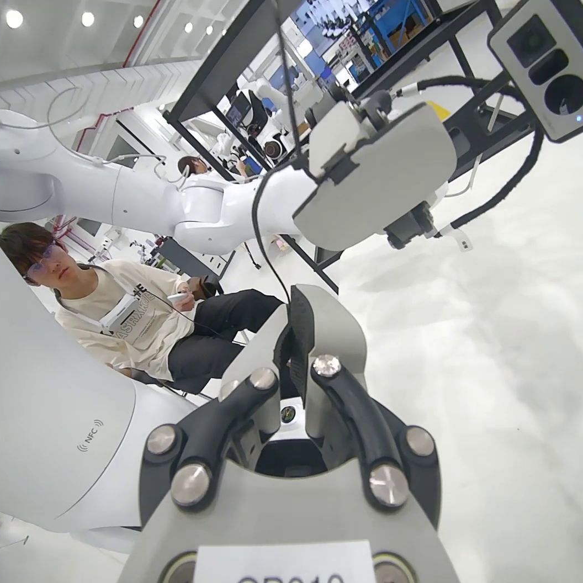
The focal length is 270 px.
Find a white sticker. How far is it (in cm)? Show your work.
Position in the image: (323, 561)
Edges: (196, 561), (372, 561)
Size in the image = 372 - 196 = 176 px
Real size: about 3.4 cm
Distance = focal length * real size / size in the image = 270 * 3.4 / 176 = 5.2 cm
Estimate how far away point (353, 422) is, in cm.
6.9
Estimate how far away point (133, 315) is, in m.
0.902
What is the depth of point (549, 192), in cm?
28.6
